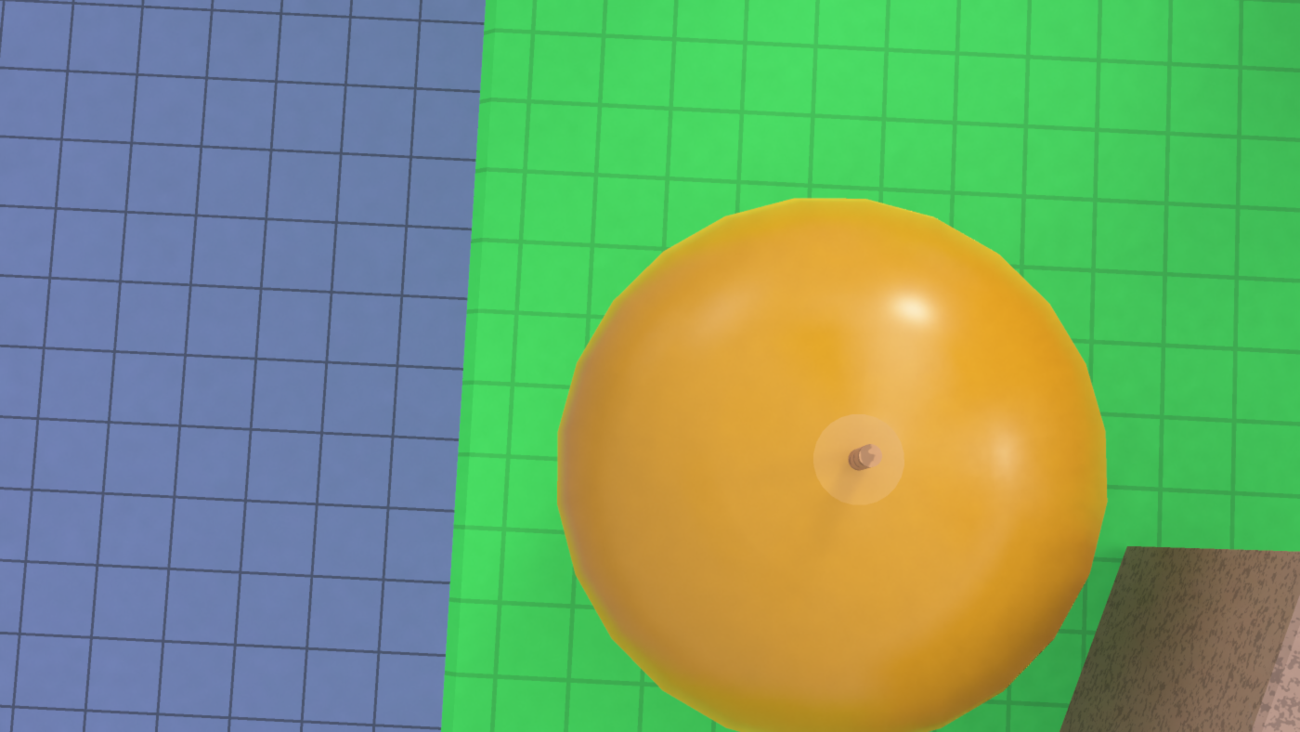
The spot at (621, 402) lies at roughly 207mm from the camera.
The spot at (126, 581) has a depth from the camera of 971mm.
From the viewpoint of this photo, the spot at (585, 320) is 264mm away.
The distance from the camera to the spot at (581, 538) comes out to 214mm.
